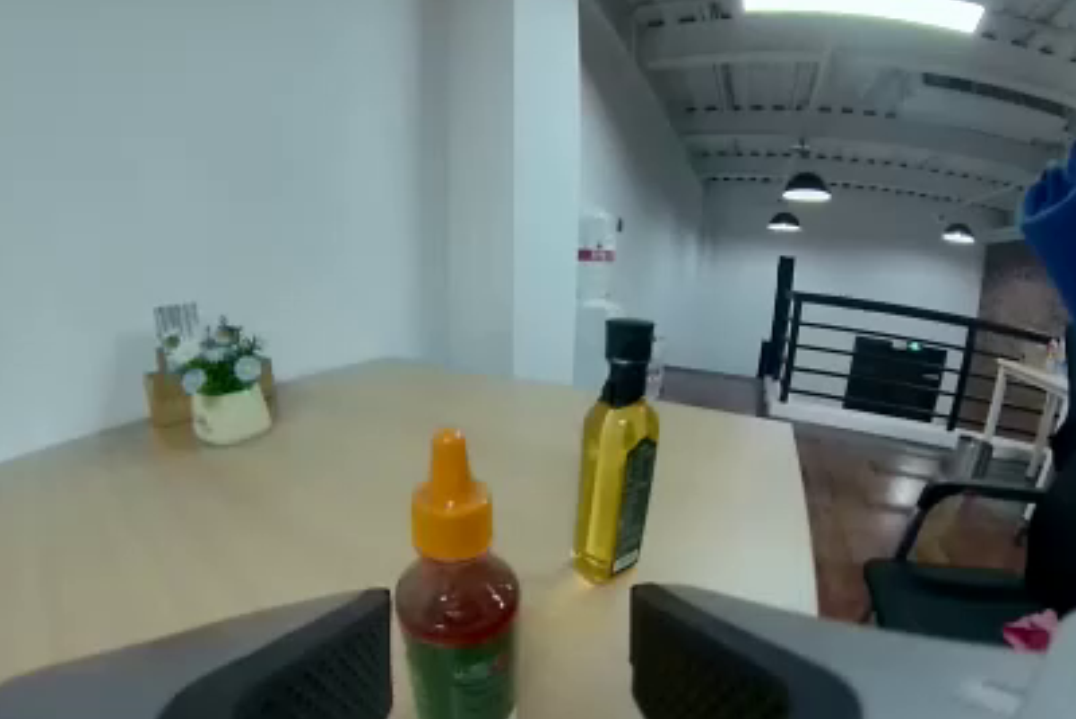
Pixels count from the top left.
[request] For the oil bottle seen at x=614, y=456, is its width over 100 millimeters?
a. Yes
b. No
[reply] b. No
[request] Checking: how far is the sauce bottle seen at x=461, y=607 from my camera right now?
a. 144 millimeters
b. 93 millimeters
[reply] a. 144 millimeters
